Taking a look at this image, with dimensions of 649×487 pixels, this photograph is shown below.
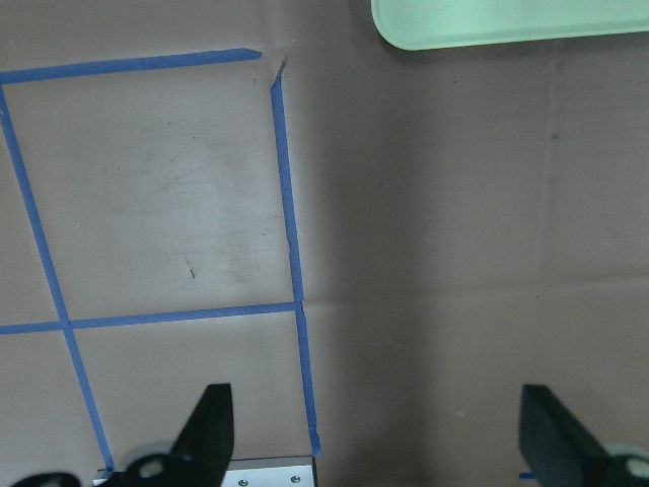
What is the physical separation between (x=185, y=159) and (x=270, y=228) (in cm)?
9.9

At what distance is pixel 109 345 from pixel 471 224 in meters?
0.389

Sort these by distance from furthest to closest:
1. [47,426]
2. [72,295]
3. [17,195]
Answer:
[47,426] → [72,295] → [17,195]

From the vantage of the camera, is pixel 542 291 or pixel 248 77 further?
pixel 542 291

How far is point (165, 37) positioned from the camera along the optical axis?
0.394 metres

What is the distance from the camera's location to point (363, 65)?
405 millimetres

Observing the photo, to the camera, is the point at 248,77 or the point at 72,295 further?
the point at 72,295

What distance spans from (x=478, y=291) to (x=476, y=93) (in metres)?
0.193

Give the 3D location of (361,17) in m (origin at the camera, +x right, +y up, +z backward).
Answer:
(0.024, 0.186, -0.392)

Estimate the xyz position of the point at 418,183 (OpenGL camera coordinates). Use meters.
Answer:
(0.080, 0.055, -0.441)

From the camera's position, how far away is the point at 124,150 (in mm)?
425

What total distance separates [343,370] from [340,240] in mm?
148

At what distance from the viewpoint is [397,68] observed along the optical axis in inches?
15.99

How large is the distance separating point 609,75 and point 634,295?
223mm

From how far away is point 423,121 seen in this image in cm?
42.2

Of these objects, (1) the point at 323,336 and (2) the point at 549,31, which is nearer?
(2) the point at 549,31

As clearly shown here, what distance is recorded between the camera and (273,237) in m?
0.458

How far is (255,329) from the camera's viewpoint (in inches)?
19.36

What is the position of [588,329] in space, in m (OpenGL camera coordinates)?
(0.268, -0.091, -0.496)

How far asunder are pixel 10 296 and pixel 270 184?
289 mm

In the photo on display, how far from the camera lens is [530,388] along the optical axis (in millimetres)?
129

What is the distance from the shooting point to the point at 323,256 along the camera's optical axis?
1.525 ft

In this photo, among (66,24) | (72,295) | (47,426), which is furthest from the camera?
(47,426)
